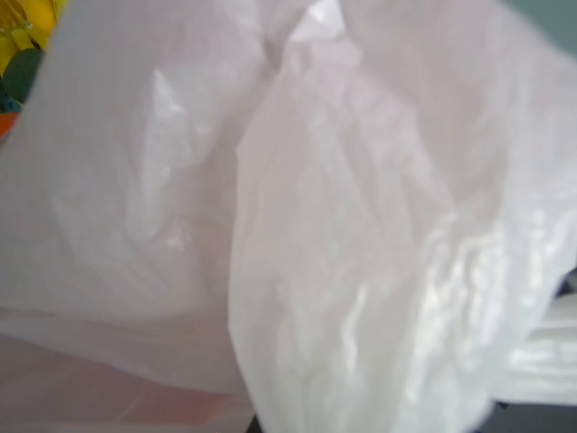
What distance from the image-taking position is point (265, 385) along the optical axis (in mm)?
78

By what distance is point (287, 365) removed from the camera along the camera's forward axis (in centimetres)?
7.9

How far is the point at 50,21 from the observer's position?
1.046ft

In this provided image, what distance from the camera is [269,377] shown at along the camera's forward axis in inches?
3.15

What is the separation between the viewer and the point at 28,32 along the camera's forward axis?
0.293 meters

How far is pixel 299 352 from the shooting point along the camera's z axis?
81 mm

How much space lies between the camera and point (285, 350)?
0.084m
